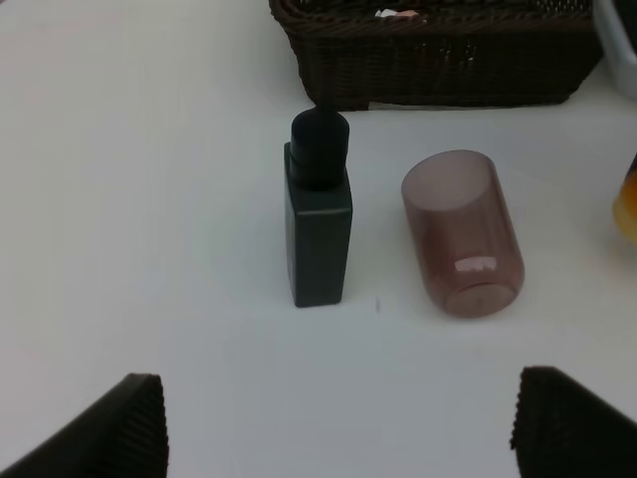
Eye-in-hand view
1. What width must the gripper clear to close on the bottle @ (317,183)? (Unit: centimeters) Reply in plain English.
It measures about 3.6cm.
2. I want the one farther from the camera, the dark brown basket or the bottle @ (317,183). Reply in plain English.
The dark brown basket is the more distant one.
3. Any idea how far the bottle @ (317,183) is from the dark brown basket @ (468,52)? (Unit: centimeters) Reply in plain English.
I'd say 22.5cm.
